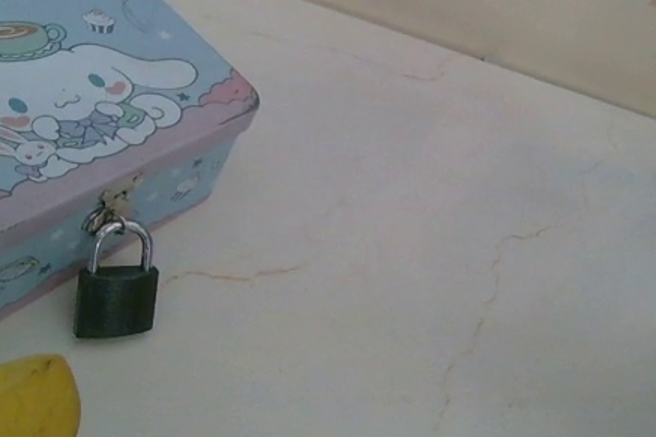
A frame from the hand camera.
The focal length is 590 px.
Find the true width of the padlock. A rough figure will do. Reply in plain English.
The padlock measures 0.03 metres across.
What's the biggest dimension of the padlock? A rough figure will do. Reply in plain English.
Physically, the padlock is about 0.05 metres in length.
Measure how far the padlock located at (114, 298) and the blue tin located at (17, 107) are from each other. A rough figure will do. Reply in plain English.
The direct distance between the padlock and the blue tin works out to 0.09 metres.
